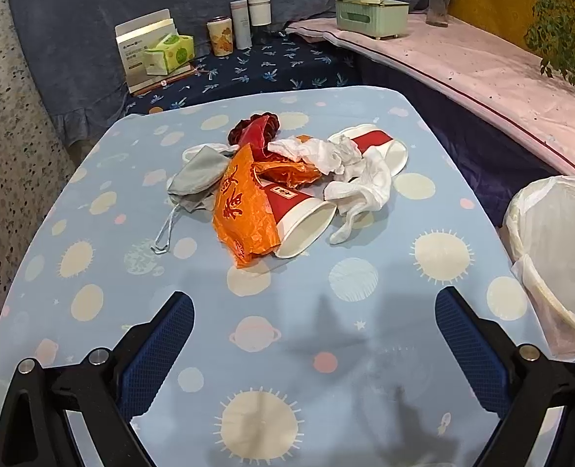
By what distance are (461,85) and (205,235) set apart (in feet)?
1.739

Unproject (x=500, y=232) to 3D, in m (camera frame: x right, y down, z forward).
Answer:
(0.249, 0.005, 0.291)

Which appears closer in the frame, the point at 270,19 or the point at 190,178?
the point at 190,178

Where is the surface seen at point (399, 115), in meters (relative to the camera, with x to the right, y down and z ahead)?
(0.193, -0.203, 0.466)

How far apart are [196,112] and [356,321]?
1.630 ft

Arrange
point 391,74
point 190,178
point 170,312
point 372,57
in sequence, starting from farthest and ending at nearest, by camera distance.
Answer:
point 391,74 → point 372,57 → point 190,178 → point 170,312

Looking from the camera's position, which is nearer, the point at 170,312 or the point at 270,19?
the point at 170,312

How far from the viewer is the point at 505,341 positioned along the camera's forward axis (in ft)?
0.224

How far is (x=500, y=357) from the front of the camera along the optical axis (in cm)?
6.3

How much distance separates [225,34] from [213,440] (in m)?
1.079

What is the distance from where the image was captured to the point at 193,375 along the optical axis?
0.233 metres

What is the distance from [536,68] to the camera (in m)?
0.559

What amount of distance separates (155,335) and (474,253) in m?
0.300

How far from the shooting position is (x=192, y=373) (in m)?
0.234

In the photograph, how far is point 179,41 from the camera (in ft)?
2.364

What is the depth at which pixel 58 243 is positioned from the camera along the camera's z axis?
1.181ft

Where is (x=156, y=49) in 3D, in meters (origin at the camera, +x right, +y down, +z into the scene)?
(-0.390, -0.511, 0.688)

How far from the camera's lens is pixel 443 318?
101 millimetres

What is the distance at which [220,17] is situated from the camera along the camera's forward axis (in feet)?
2.775

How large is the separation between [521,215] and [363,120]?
291 millimetres

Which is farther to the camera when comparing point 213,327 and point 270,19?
point 270,19

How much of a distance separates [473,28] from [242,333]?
1.358 m

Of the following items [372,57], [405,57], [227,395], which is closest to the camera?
[227,395]
